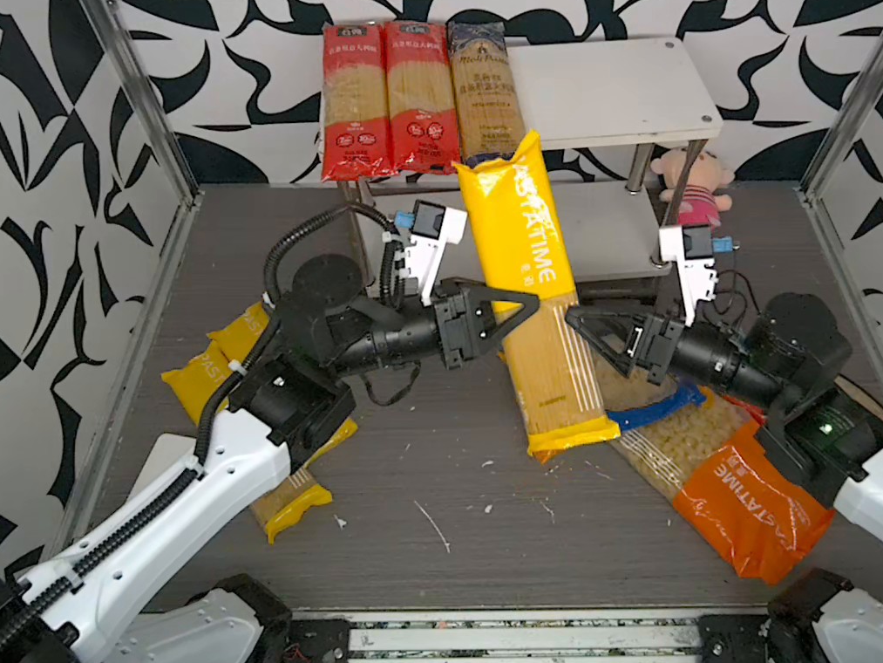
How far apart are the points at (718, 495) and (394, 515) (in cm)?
41.7
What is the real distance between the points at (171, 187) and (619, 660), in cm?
106.2
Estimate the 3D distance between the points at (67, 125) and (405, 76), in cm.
49.8
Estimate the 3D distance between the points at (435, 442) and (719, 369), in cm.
46.3
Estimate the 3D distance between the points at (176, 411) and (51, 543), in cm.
21.9
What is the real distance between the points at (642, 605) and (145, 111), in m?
1.055
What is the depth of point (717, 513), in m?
0.830
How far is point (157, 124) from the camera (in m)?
1.144
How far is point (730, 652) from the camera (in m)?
0.750
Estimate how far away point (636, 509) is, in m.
0.866
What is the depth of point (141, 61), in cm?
107.7
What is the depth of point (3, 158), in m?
0.802
